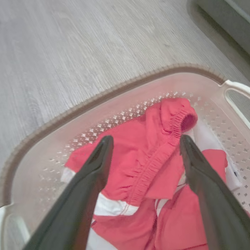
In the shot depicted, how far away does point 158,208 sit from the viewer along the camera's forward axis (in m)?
0.227

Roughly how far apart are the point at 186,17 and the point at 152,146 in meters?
0.432

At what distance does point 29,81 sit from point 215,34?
48.4 cm

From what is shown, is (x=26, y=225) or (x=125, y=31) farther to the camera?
(x=125, y=31)

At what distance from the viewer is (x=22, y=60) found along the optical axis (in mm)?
434

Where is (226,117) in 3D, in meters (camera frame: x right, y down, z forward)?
(0.146, -0.011, 0.226)

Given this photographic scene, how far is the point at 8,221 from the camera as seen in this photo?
0.581 feet

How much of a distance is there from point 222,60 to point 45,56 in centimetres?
44.2

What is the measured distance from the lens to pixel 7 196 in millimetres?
186

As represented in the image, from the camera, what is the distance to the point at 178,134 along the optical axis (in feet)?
0.694

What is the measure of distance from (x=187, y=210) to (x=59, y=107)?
1.053ft

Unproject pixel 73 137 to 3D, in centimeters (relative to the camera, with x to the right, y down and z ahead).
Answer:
(-6.5, 1.5, 22.9)

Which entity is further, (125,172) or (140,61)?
(140,61)

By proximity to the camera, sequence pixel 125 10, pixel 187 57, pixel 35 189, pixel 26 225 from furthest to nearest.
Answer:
pixel 125 10 > pixel 187 57 > pixel 35 189 > pixel 26 225

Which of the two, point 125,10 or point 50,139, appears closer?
point 50,139

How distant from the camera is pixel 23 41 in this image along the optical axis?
0.453 meters

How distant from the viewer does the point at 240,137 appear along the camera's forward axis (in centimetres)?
21.9

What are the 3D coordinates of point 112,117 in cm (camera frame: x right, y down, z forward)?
(-1.8, -1.1, 24.1)

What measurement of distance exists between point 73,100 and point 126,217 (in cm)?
26.3

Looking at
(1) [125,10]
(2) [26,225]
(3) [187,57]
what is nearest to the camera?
(2) [26,225]

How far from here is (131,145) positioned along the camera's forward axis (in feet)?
0.749

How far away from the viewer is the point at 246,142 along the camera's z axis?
8.38 inches

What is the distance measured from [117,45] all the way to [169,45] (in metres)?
0.134
